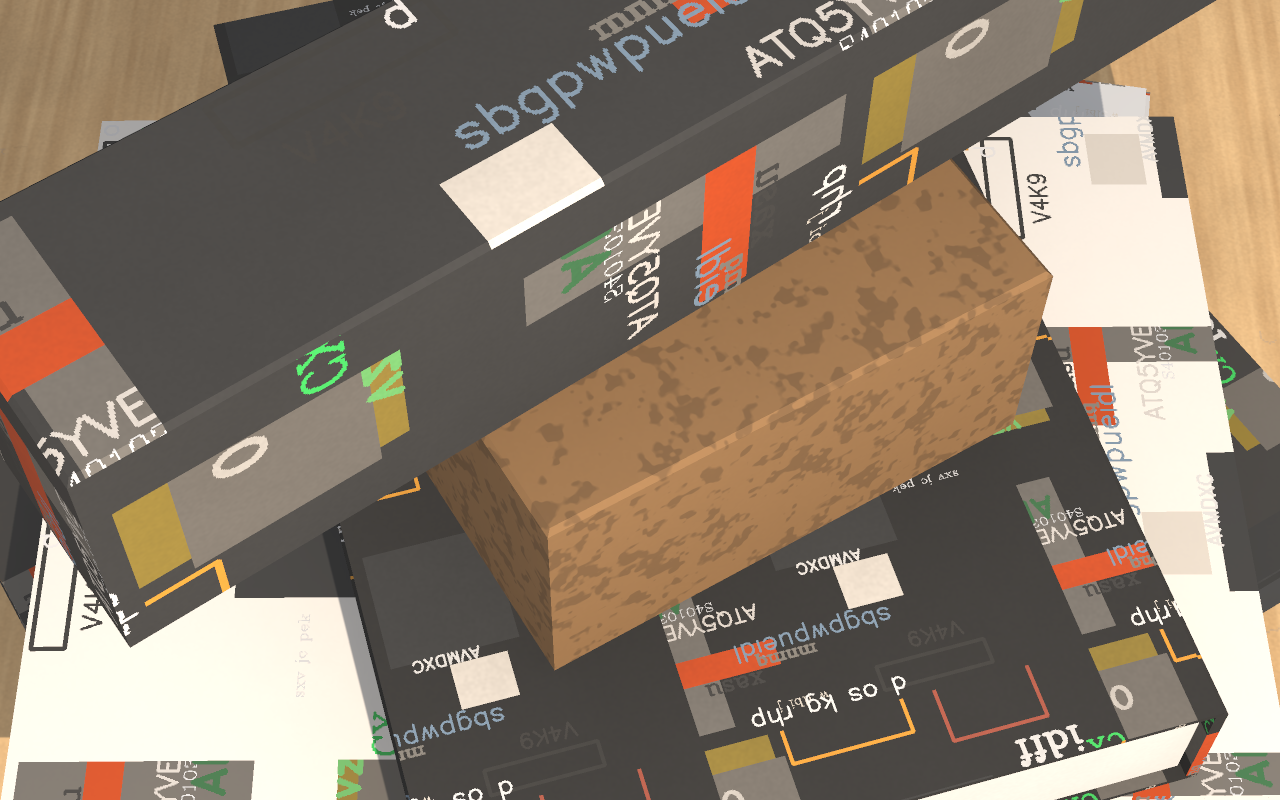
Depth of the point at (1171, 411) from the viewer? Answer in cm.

Depth: 38.9 cm.

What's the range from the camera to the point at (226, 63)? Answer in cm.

39.9 cm.

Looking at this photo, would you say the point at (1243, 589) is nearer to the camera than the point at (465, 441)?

no

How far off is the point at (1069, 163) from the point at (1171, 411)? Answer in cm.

roughly 5.5 cm

